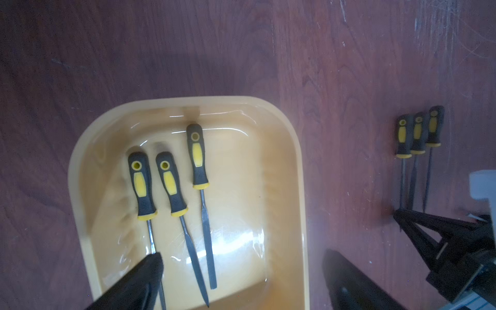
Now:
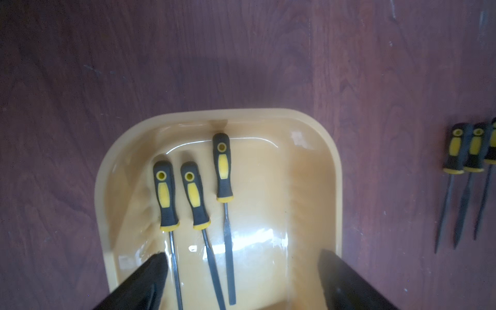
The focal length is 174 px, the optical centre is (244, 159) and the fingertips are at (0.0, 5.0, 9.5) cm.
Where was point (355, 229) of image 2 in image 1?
[323, 210]
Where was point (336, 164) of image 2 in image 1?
[296, 148]
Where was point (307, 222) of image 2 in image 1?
[279, 205]
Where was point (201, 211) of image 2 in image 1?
[178, 199]
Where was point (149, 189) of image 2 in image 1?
[124, 180]
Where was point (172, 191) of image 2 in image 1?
[149, 180]
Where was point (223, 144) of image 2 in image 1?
[196, 134]
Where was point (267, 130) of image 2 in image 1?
[237, 120]
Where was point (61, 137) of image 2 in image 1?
[28, 131]
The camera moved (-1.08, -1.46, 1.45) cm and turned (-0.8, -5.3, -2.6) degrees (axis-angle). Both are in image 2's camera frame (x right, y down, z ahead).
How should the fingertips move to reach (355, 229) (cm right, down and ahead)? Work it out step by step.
In image 1: (323, 210)
Lens distortion: small
With the camera's turn undone = (323, 210) rotated by (0.8, 5.3, 2.6) degrees = (340, 214)
Parallax in x = 340 − 355 = -15 px
Pixels from centre = 340 − 244 = 96 px
Depth = (focal length × move right − pixels from centre × move ahead) / parallax = (174 × (-1.08) − 96 × 1.45) / (-15) = (-187.92 − 139.2) / (-15) = -327.12 / (-15) = 21.8 cm
Right of the camera ≈ 14.0 cm
Down from the camera ≈ 8.2 cm
From the fingertips = (right, down, depth) − fingertips = (14.0, 8.2, 21.8) − (0.0, 5.0, 9.5) = (14.0, 3.2, 12.3) cm
Would closing now pinch that exact spot? no
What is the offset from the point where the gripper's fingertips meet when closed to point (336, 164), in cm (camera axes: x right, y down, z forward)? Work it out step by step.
In image 1: (296, 148)
Lens distortion: small
With the camera's turn undone = (296, 148) rotated by (0.8, 5.3, 2.6) degrees = (315, 148)
Parallax in x = 315 − 336 = -21 px
Pixels from centre = 315 − 244 = 71 px
Depth = (focal length × move right − pixels from centre × move ahead) / parallax = (174 × (-1.08) − 71 × 1.45) / (-21) = (-187.92 − 102.95) / (-21) = -290.87 / (-21) = 13.9 cm
Right of the camera = (x − centre x) × depth / focal length = (336 − 244) × 13.9 / 174 = 7.3 cm
Down from the camera = (y − centre y) × depth / focal length = (164 − 159) × 13.9 / 174 = 0.4 cm
From the fingertips = (right, down, depth) − fingertips = (7.3, 0.4, 13.9) − (0.0, 5.0, 9.5) = (7.3, -4.6, 4.4) cm
Would closing now pinch that exact spot? no
